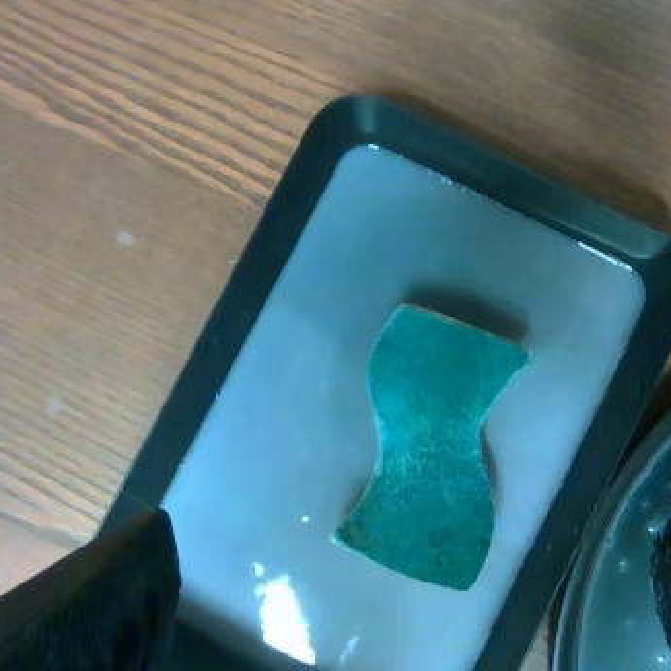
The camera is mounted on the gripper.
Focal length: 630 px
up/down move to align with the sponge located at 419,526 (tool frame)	13 cm down.
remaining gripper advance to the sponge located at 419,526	14 cm.
